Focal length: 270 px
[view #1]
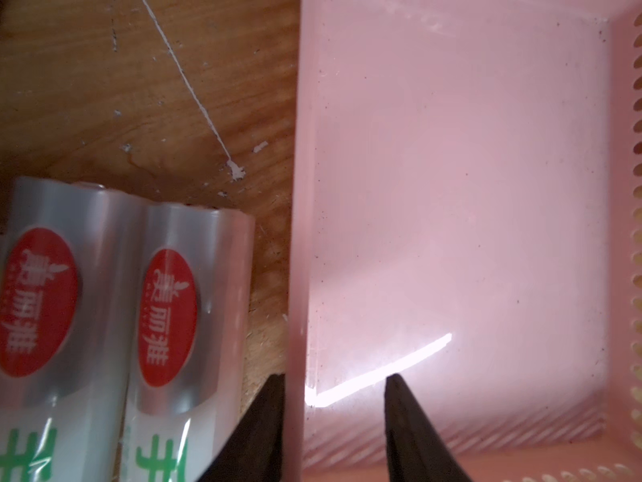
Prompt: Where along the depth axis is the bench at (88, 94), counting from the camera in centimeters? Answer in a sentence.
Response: The picture puts the bench at (88, 94) at a depth of 14.7 cm.

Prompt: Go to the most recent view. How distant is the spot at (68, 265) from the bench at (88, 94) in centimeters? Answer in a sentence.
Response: The vector from the bench at (88, 94) to the spot at (68, 265) has a length of 9.5 cm.

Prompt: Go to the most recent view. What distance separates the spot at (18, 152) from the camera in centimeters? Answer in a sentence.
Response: Measured from the camera, the spot at (18, 152) is 14.2 cm away.

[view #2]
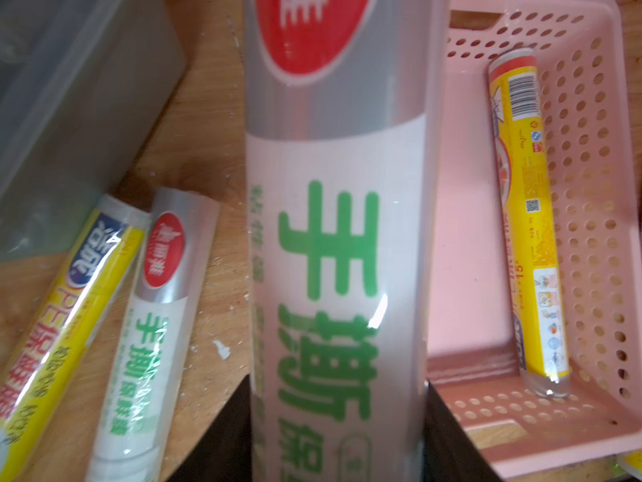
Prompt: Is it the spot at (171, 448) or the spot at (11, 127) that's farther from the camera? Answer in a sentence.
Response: Of the spot at (171, 448) and the spot at (11, 127), the more remote from the camera is the spot at (171, 448).

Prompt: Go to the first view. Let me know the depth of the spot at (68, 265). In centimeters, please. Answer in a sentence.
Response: The z-distance from the camera to the spot at (68, 265) is 10.8 cm.

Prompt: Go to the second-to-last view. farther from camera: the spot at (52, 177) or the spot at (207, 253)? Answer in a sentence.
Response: For the spot at (52, 177) versus the spot at (207, 253), the deeper object is the spot at (52, 177).

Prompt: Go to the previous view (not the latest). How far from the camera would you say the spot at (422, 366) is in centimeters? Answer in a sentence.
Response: From where the picture was taken, the spot at (422, 366) is about 17.4 cm away.

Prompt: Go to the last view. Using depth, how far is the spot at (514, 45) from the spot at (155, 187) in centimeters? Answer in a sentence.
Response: From the spot at (514, 45) to the spot at (155, 187) it is 34.6 cm.

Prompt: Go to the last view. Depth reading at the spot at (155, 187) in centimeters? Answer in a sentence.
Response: The spot at (155, 187) has a depth from the camera of 24.7 cm.

